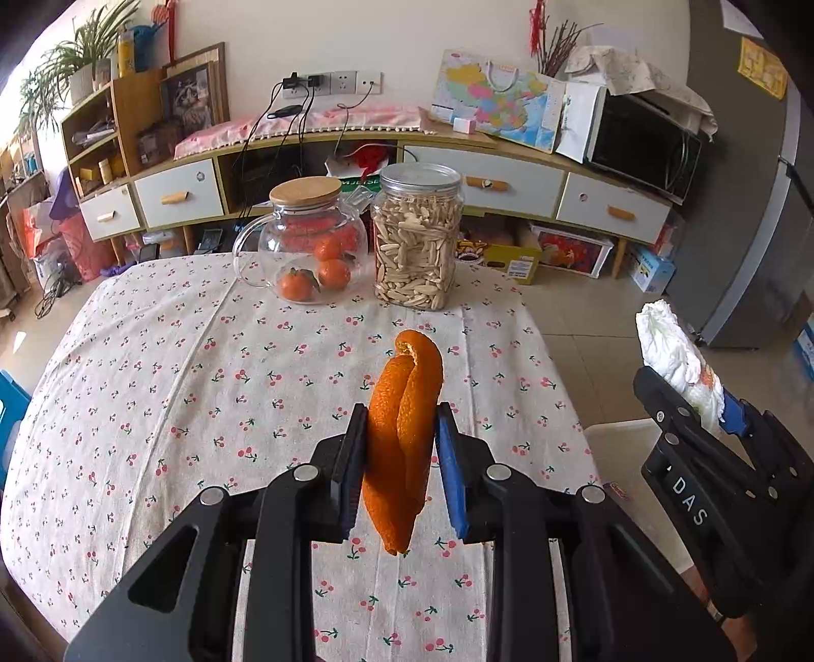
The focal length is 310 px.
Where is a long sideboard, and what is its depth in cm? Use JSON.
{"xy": [355, 168], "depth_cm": 81.4}
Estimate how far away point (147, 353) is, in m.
0.29
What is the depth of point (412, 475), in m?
0.10
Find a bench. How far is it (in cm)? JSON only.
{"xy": [152, 386], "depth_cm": 26.1}
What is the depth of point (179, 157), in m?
0.69
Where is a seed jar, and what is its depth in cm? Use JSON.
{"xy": [415, 239], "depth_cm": 30.8}
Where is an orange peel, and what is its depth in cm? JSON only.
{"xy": [404, 437], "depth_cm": 10.2}
